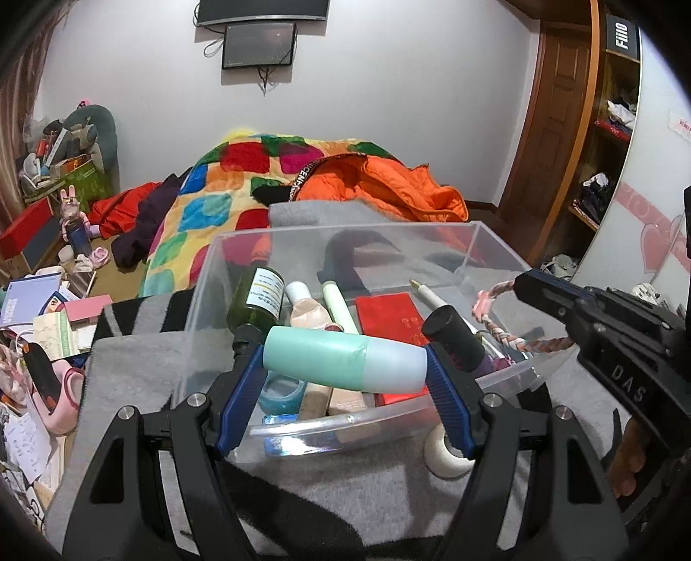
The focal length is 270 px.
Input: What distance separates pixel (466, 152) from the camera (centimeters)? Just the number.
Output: 182.3
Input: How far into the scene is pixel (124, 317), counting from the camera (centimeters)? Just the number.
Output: 19.7
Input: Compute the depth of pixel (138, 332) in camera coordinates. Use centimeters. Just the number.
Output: 19.4
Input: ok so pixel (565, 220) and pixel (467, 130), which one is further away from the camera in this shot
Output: pixel (467, 130)
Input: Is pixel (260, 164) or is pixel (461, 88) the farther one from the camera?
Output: pixel (461, 88)
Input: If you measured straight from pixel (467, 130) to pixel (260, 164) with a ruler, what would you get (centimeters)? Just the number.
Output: 176.2
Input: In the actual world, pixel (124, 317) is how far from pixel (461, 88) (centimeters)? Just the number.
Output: 217.3
